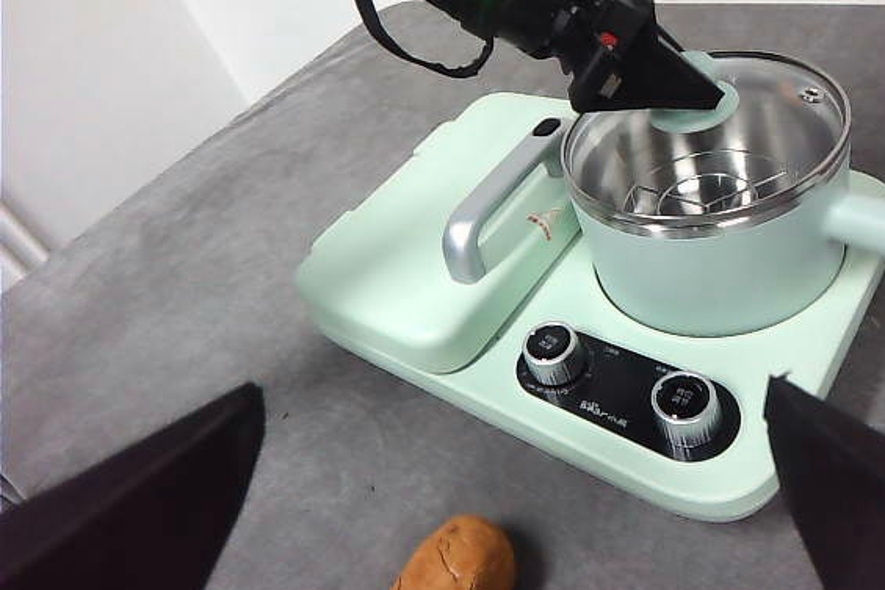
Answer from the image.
Question: In a horizontally flipped copy of this image, which side of the potato would the steamer be on, right or left?
Answer: Left.

Question: If you cut out the steamer and the potato and pasted them in a row reversing their left-to-right order, which would be leftmost, the steamer or the potato?
Answer: The steamer.

